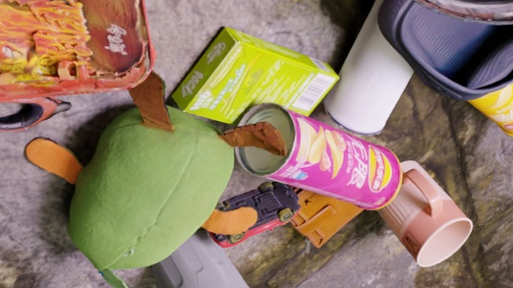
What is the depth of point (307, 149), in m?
0.860
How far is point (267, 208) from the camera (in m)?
0.952
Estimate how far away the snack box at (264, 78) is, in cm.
84.5
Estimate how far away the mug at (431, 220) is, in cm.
109.6
